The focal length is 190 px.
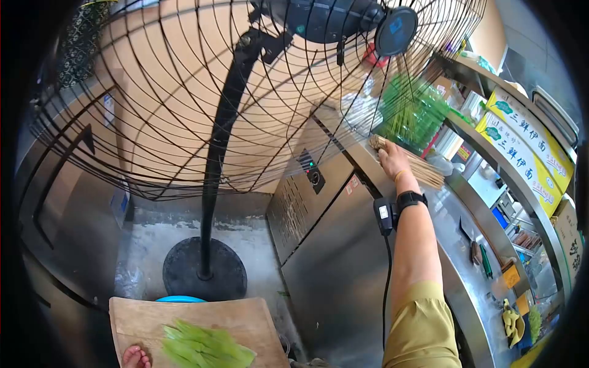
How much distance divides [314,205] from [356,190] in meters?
0.280

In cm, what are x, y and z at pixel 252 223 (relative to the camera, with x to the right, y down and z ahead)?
(-29.2, 20.9, 107.7)

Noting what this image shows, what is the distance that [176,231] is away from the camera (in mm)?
801

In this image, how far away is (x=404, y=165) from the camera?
0.383 meters

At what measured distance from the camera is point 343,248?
2.710 feet

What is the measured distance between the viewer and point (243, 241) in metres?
0.994

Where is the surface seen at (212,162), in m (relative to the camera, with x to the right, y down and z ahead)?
(-0.177, -0.051, 0.340)

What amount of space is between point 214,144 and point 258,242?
2.718ft

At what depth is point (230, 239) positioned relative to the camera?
95.4 cm

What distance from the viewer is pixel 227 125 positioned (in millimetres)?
300

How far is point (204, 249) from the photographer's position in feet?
1.741

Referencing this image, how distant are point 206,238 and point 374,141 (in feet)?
1.858

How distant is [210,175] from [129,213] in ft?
2.599

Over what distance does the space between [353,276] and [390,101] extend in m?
0.739

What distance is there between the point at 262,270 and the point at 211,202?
2.162ft

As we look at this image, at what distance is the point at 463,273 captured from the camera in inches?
9.09

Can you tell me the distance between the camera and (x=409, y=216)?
0.866 ft

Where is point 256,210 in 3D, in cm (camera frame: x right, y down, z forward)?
(-26.4, 12.7, 107.4)
